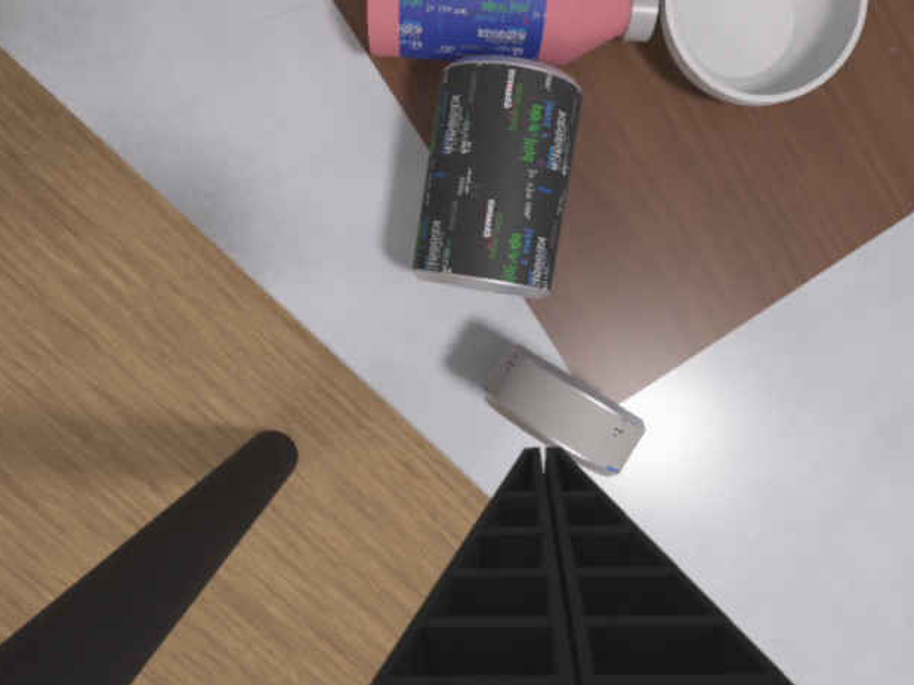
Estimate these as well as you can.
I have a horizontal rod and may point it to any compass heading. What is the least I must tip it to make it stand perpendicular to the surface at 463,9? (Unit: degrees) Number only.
59
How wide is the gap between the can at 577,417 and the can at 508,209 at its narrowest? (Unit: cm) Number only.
2.5
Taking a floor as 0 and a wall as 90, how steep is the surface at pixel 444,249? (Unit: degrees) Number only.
37
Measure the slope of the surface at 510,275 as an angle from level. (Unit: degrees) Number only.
18
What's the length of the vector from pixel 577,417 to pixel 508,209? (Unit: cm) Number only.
10.4
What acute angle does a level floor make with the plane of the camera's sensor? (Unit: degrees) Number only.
5
